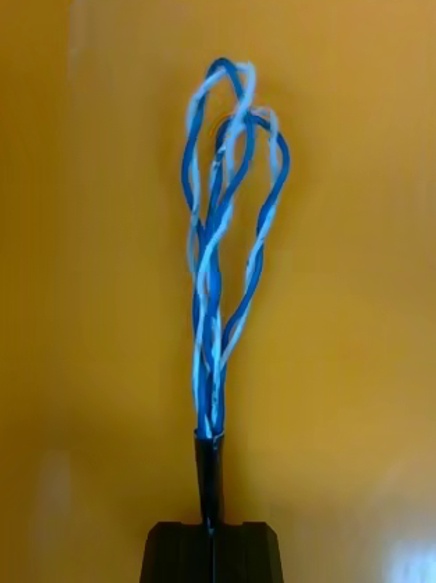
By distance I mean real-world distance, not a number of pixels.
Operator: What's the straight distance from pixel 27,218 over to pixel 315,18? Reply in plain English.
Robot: Just about 5.9 centimetres.
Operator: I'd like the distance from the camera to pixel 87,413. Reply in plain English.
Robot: It's 10.6 centimetres away.
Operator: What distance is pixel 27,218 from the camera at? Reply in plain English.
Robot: Somewhere near 9.7 centimetres.
